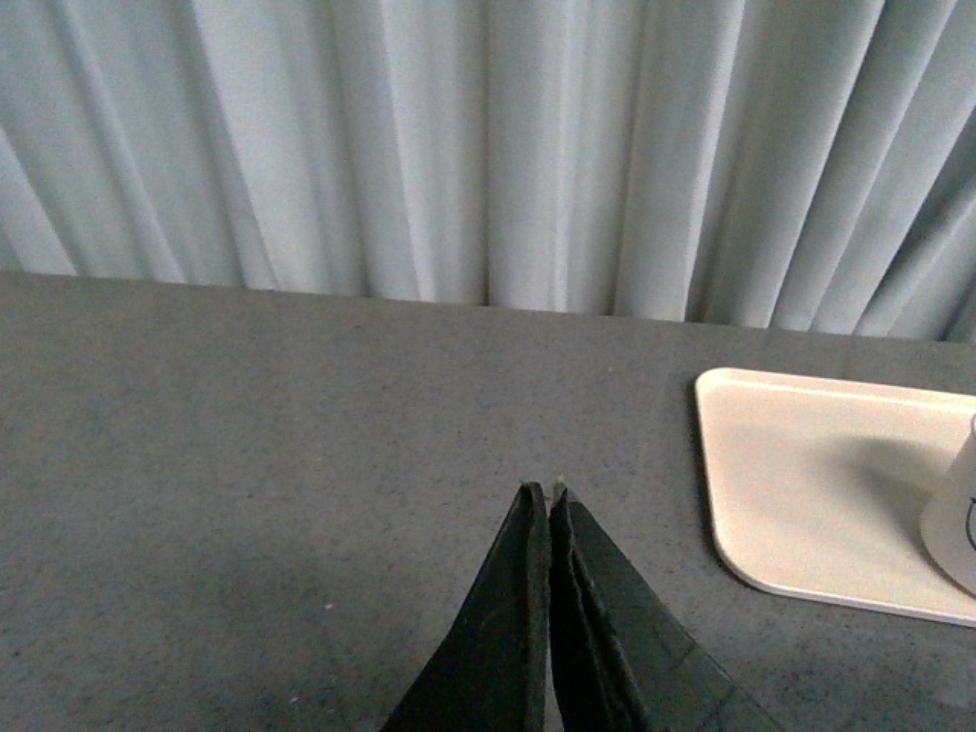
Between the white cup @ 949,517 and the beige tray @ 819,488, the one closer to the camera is the white cup.
